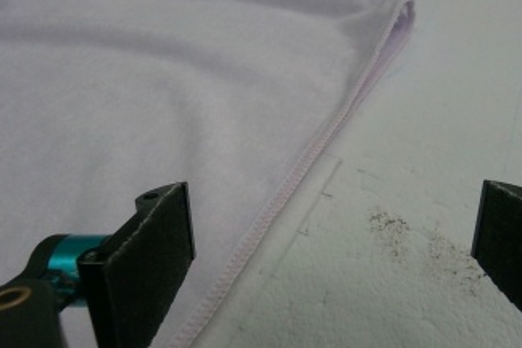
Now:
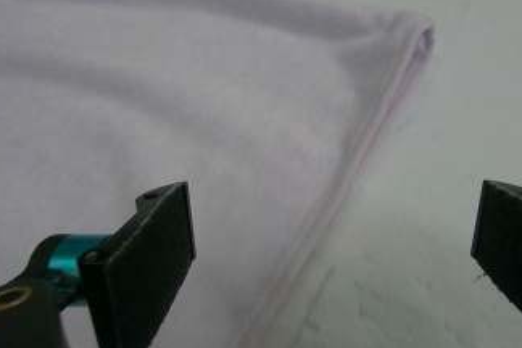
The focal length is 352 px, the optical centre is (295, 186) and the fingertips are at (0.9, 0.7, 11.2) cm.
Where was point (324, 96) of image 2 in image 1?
[331, 54]
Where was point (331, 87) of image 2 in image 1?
[336, 47]
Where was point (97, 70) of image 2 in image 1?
[152, 37]
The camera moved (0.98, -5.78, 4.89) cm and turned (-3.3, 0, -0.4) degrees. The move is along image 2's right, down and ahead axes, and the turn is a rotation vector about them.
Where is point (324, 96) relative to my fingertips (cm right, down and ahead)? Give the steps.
Match in image 1: (331, 54)
Lens distortion: small
Corrected for the turn = (331, 54) rotated by (3.3, 0, 0.4) degrees = (333, 31)
Disparity in y = 31 - 96 = -65 px
Pixels from centre = 31 - 186 = -155 px
Depth = (focal length * move down - pixels from centre * move ahead) / disparity = (352 * (-5.78) - (-155) * 4.89) / (-65) = (-2034.56 - (-757.95)) / (-65) = -1276.61 / (-65) = 19.6 cm
Right of the camera = (x - centre x) * depth / focal length = (324 - 295) * 19.6 / 352 = 1.6 cm
Down from the camera = (y - centre y) * depth / focal length = (96 - 186) * 19.6 / 352 = -5.0 cm
From the fingertips = (right, down, depth) - fingertips = (1.6, -5.0, 19.6) - (0.9, 0.7, 11.2) = (0.7, -5.7, 8.4) cm
Between the fingers? no
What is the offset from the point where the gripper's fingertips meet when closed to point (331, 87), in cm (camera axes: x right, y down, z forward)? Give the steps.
Match in image 1: (336, 47)
Lens distortion: small
Corrected for the turn = (336, 47) rotated by (3.3, 0, 0.4) degrees = (338, 23)
Disparity in y = 23 - 87 = -64 px
Pixels from centre = 23 - 186 = -163 px
Depth = (focal length * move down - pixels from centre * move ahead) / disparity = (352 * (-5.78) - (-163) * 4.89) / (-64) = (-2034.56 - (-797.07)) / (-64) = -1237.49 / (-64) = 19.3 cm
Right of the camera = (x - centre x) * depth / focal length = (331 - 295) * 19.3 / 352 = 2.0 cm
Down from the camera = (y - centre y) * depth / focal length = (87 - 186) * 19.3 / 352 = -5.4 cm
From the fingertips = (right, down, depth) - fingertips = (2.0, -5.4, 19.3) - (0.9, 0.7, 11.2) = (1.1, -6.1, 8.1) cm
Between the fingers? no
